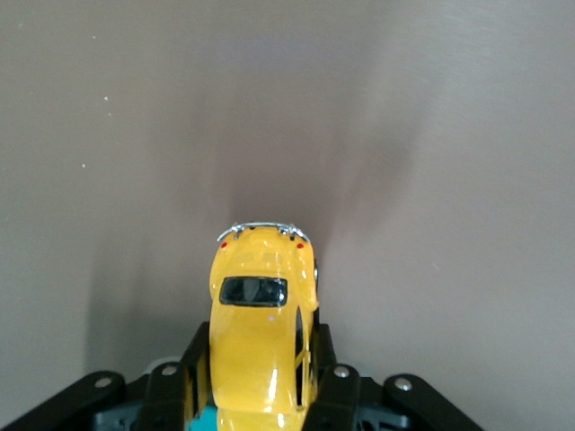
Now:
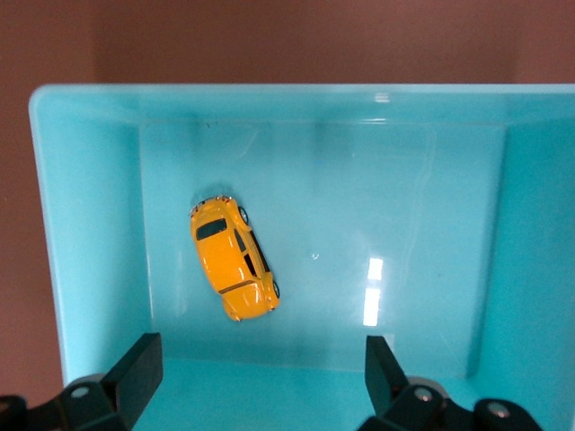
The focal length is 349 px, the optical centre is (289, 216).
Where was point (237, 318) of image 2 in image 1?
out of view
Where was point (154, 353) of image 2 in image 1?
on the gripper
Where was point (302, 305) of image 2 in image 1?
out of view
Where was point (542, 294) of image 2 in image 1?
out of view
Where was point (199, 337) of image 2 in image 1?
out of view
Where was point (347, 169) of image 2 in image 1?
out of view
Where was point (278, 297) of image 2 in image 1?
out of view
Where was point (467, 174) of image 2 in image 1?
out of view
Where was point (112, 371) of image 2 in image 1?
on the gripper
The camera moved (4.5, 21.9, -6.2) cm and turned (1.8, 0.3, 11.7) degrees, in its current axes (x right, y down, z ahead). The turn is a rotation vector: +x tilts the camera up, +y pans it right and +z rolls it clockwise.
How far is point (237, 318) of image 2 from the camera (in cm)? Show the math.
In image 1: out of view, so can't triangulate
Estimated depth ≈ 29.1 cm
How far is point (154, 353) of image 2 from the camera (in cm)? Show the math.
In image 1: it moves with the camera, so can't triangulate
Estimated depth ≈ 14.4 cm
